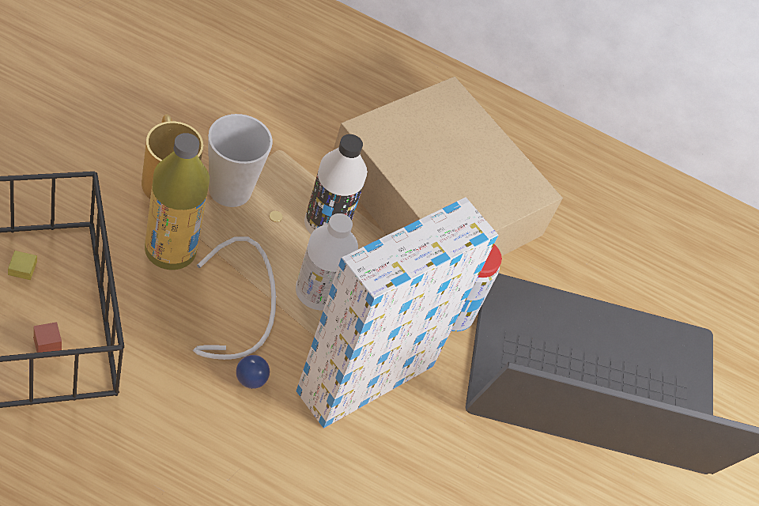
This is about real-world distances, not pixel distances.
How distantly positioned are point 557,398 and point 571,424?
10.1cm

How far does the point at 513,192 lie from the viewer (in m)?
1.801

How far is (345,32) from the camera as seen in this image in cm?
204.5

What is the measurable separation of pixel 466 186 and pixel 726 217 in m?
0.464

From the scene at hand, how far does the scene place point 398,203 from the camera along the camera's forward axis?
1.766 m

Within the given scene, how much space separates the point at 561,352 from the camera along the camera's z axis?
1.758 meters

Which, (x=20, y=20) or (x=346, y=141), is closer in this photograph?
(x=346, y=141)

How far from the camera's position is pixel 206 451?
1571 mm

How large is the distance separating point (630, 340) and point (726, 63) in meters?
0.426

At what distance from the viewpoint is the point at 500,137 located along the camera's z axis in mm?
1856

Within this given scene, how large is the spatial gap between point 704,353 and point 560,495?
1.078ft

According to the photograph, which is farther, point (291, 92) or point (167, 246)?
point (291, 92)

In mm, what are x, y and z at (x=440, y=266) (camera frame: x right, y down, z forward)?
(69, 15, 1438)

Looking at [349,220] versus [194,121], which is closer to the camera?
[349,220]

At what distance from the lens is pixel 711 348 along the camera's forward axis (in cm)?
182.1

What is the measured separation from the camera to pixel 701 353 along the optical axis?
5.942ft

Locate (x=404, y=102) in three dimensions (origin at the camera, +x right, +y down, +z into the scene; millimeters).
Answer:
(36, -218, 1856)
